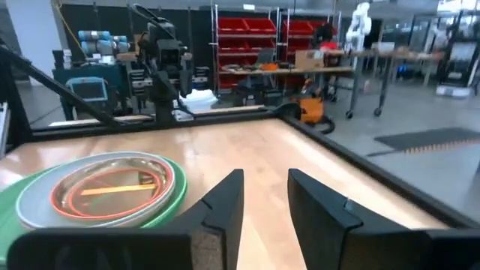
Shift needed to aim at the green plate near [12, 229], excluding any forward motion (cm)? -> left: 22.7 and down: 10.7
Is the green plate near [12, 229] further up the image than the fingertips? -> no
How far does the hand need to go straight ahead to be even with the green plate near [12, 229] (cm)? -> 8.6
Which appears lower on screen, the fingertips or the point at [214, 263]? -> the point at [214, 263]
